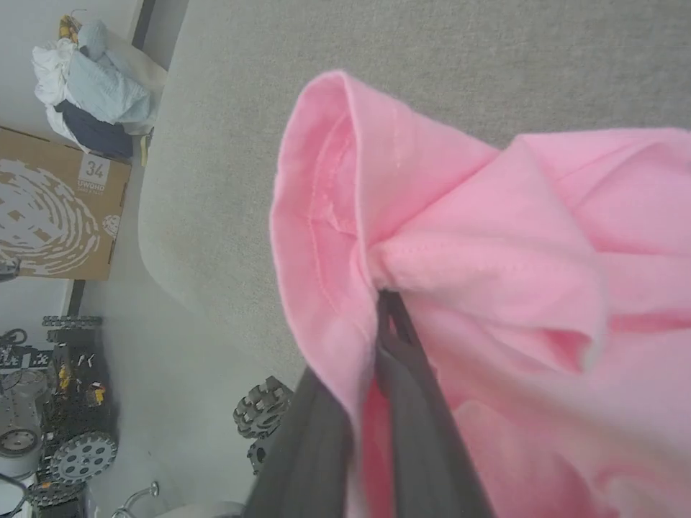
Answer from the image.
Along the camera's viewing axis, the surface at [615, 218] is 0.117 m out.
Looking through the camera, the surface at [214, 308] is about 0.315 m away.
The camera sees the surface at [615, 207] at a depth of 0.117 m.
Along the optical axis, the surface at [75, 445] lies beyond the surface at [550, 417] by 1.679 m.
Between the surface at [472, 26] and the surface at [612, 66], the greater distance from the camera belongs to the surface at [472, 26].
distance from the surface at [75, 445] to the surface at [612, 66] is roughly 2.453 m
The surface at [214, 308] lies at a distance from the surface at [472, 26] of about 0.279 m.
